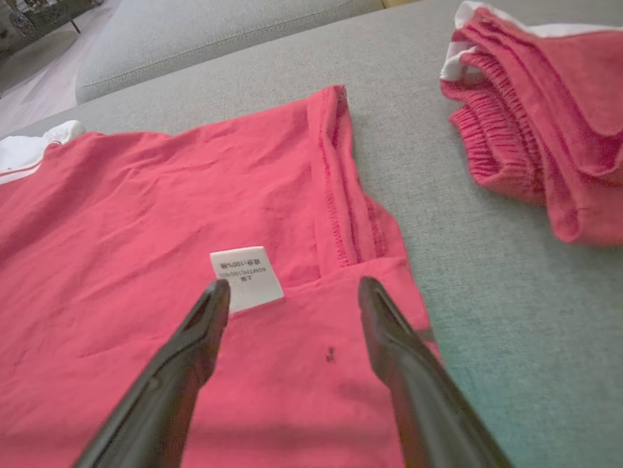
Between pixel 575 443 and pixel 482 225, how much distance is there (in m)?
0.097

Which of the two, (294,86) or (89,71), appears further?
(89,71)

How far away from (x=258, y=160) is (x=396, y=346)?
166 mm

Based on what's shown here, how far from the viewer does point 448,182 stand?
184mm

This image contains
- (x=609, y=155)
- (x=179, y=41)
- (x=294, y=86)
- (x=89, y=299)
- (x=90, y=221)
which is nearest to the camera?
(x=609, y=155)

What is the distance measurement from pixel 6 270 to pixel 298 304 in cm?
21.8

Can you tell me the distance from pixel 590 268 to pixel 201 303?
0.549ft

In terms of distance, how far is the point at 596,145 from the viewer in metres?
0.134

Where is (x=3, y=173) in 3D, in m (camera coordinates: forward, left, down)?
(0.263, 0.274, -0.055)

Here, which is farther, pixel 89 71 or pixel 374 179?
pixel 89 71

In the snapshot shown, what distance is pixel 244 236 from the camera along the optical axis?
175 millimetres

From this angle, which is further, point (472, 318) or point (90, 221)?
point (90, 221)

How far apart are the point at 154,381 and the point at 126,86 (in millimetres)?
607

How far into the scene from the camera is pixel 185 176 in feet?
0.706

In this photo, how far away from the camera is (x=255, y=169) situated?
0.695 feet

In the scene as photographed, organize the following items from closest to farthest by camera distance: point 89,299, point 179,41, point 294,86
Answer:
point 89,299 → point 294,86 → point 179,41

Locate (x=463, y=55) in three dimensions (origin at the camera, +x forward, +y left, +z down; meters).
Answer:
(0.185, -0.082, -0.097)

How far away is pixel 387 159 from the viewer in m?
0.201

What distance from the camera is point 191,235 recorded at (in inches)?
7.30

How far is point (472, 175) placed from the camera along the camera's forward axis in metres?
0.174

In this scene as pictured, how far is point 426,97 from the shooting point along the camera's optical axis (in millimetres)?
230

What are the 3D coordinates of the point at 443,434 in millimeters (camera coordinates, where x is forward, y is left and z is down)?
(57, -24, 37)

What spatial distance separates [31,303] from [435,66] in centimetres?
32.5
